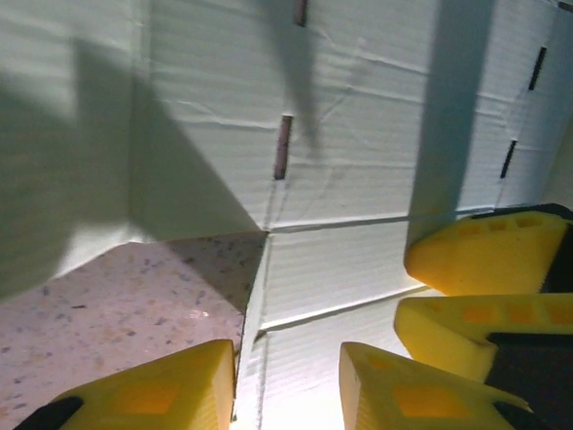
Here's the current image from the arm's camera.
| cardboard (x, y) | 359,135 |
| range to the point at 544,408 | 4 inches. |
